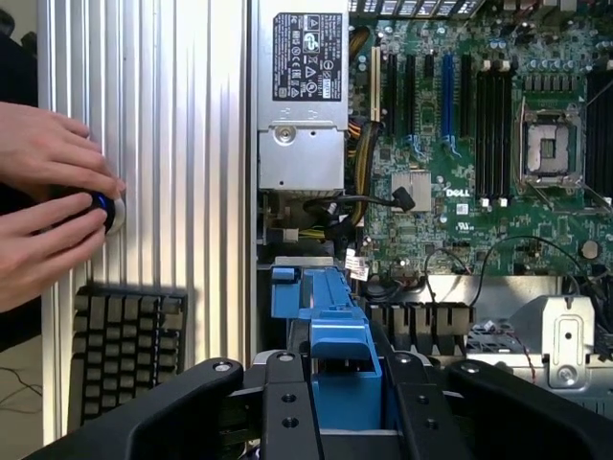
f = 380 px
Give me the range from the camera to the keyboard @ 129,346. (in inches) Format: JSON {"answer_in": 16.4}
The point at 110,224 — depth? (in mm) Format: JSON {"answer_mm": 426}
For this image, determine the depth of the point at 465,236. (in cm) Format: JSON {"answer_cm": 42.8}
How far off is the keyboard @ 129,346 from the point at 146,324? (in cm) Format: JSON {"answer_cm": 3.2}
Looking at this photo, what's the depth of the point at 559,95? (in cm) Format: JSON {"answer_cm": 42.0}
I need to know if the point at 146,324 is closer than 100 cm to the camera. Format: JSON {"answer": true}
